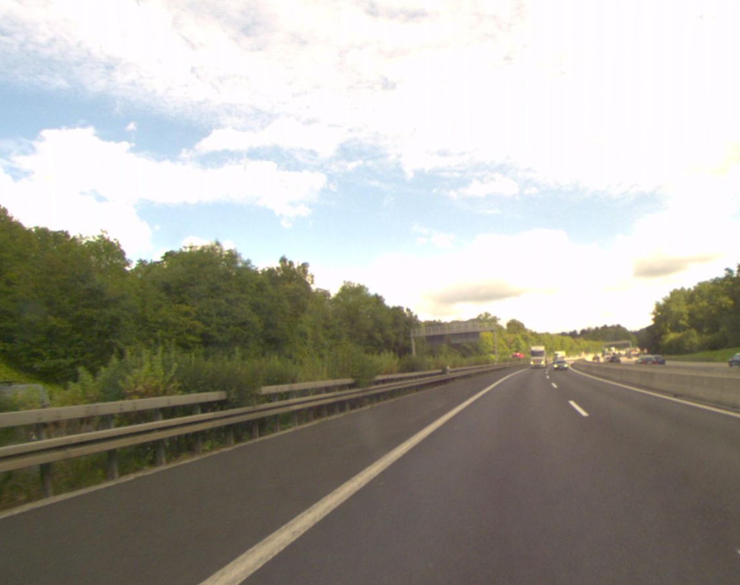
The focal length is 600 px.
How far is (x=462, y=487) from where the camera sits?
25.2 ft

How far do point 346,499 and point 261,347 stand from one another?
184 feet

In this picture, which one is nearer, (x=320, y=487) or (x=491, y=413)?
(x=320, y=487)

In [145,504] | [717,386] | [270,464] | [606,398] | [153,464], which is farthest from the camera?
[606,398]

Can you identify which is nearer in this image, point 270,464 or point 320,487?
point 320,487

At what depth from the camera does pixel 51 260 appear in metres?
42.3

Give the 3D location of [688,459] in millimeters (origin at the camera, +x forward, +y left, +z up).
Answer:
(8300, -4990, -2583)

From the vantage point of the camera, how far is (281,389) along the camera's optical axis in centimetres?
1984

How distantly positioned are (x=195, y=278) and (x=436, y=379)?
87.8 ft

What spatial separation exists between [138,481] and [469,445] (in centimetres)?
579

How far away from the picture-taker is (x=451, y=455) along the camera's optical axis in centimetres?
1044

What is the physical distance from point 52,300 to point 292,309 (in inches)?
1115

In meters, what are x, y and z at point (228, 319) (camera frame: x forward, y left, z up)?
(56.67, 11.32, -2.65)

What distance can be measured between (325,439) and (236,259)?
51607mm

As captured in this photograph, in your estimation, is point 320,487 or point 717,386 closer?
point 320,487

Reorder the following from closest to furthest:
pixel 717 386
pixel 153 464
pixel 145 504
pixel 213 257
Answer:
1. pixel 145 504
2. pixel 153 464
3. pixel 717 386
4. pixel 213 257

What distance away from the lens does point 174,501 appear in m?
8.34

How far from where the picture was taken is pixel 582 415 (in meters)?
16.0

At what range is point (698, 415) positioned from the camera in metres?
14.1

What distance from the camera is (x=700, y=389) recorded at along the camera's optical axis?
19.3m

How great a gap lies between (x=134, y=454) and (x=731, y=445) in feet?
34.7

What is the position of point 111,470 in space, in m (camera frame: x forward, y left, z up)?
(10.75, 4.00, -2.96)

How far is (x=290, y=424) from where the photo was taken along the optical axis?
19.0 metres
